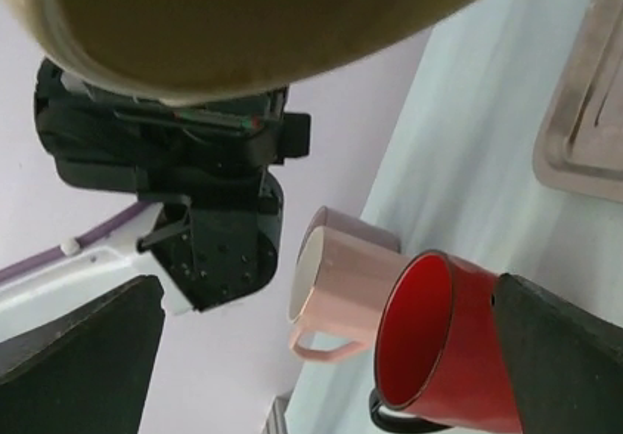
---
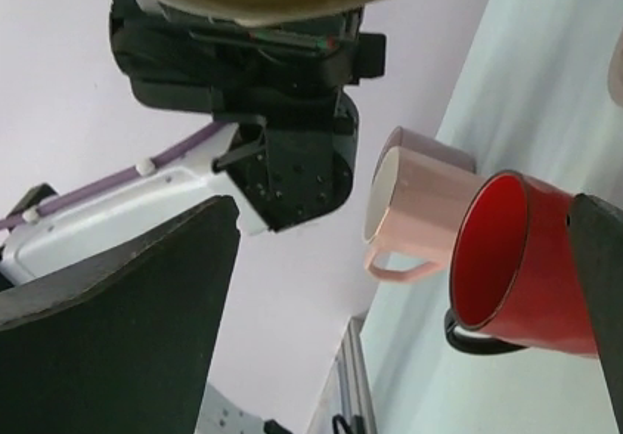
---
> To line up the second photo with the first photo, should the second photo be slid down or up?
Down.
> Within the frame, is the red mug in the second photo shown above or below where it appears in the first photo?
Above.
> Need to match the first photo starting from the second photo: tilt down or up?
Up.
